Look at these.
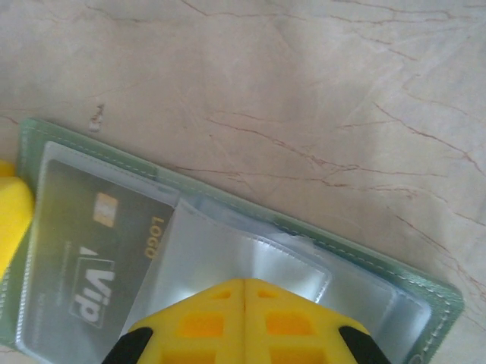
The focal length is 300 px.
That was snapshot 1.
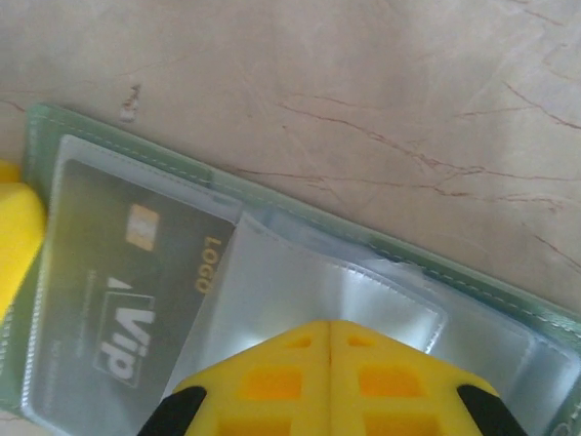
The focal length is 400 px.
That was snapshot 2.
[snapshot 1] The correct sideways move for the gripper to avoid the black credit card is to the right.
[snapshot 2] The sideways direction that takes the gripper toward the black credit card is left.
